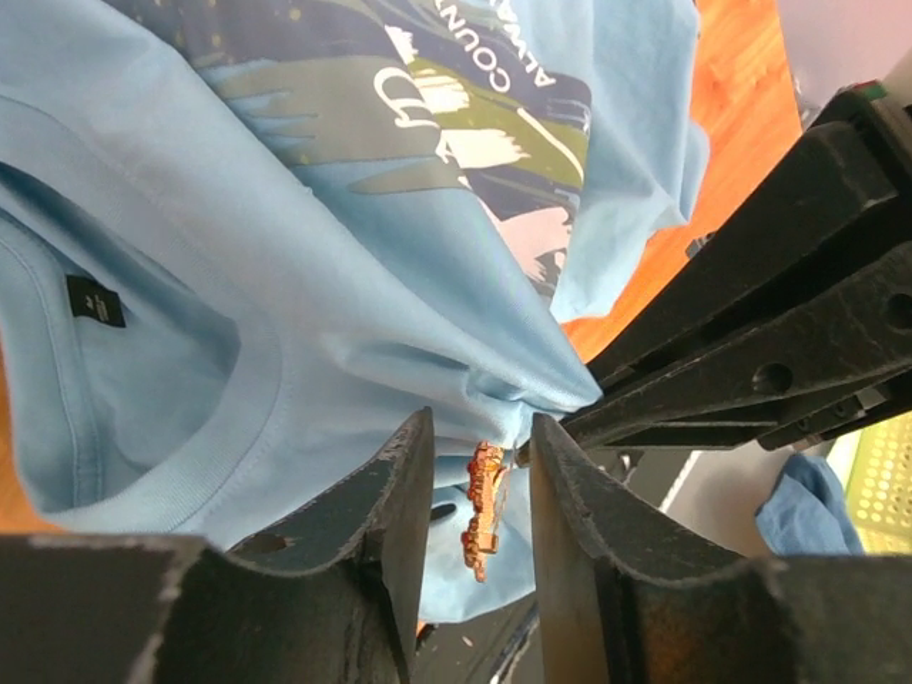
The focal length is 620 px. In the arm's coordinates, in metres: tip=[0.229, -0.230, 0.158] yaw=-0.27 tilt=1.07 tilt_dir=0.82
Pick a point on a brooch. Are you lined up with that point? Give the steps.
Brooch: at (486, 505)
Spot straight below the gripper: (382, 405)
Gap right in the picture ≈ 0.012 m
Gap up in the picture ≈ -0.025 m
Picture right, in the arm's axes = (cos(yaw), sin(yaw)) = (cos(-0.27), sin(-0.27)) = (0.964, -0.267)
Picture up, in the arm's axes = (-sin(yaw), cos(yaw)) = (0.267, 0.964)
Move = gap right × picture right + gap up × picture up = 0.012 × (0.964, -0.267) + (-0.025) × (0.267, 0.964) = (0.005, -0.027) m
Goal = tip + move = (0.229, -0.230) + (0.005, -0.027) = (0.234, -0.257) m
Distance to move = √(0.005² + (-0.027)²) = 0.027 m
Lined up (within 0.02 m)? 0.027 ≥ 0.02, so no
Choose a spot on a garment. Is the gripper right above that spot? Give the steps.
Garment: at (227, 215)
Spot straight below the gripper: (382, 405)
Gap right in the picture ≈ -0.042 m
Gap up in the picture ≈ 0.052 m
Picture right, in the arm's axes = (cos(yaw), sin(yaw)) = (cos(-0.27), sin(-0.27)) = (0.964, -0.267)
Picture up, in the arm's axes = (-sin(yaw), cos(yaw)) = (0.267, 0.964)
Move = gap right × picture right + gap up × picture up = -0.042 × (0.964, -0.267) + 0.052 × (0.267, 0.964) = (-0.027, 0.061) m
Goal = tip + move = (0.229, -0.230) + (-0.027, 0.061) = (0.202, -0.169) m
Distance to move = √((-0.027)² + 0.061²) = 0.067 m
Lined up (within 0.02 m)? 0.067 ≥ 0.02, so no
